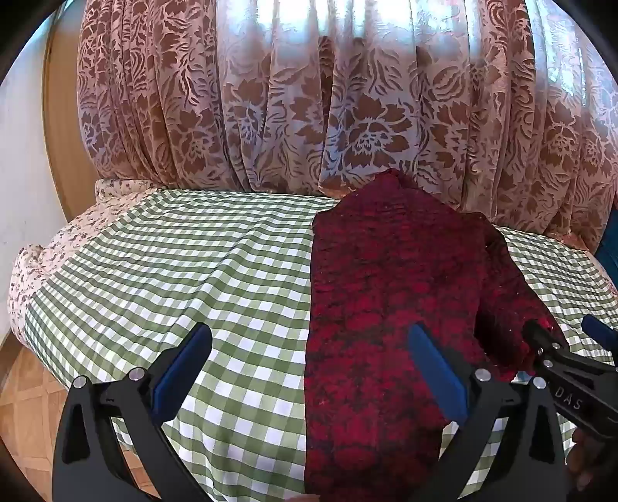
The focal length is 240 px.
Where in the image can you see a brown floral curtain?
(309, 96)

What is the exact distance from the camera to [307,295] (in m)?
0.298

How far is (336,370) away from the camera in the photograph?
0.171 m

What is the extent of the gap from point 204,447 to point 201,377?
0.072m

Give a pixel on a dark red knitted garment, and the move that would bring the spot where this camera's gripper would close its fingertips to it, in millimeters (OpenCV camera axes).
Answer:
(390,270), offset (87, -22, 111)

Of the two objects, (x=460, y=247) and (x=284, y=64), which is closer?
(x=460, y=247)

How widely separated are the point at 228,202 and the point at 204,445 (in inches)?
19.49

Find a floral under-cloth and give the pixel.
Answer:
(46, 263)

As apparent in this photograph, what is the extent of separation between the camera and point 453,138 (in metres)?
0.398

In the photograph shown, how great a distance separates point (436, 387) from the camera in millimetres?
72

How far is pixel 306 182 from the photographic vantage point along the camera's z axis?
570 millimetres

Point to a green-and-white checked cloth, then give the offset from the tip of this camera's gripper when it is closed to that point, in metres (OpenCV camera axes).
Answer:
(192, 270), offset (-0.179, -0.017, 0.208)

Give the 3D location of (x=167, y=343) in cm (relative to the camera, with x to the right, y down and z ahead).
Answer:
(-15.5, 9.4, 21.7)

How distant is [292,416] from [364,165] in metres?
0.525

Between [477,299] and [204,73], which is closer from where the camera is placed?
[477,299]

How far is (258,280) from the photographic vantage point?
0.318m

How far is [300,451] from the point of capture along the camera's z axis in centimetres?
14.8

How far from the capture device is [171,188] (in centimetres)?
63.5

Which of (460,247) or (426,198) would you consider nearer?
(460,247)

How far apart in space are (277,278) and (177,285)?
15.2 cm

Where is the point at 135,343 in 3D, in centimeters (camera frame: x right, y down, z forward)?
(-20.9, 10.3, 21.8)
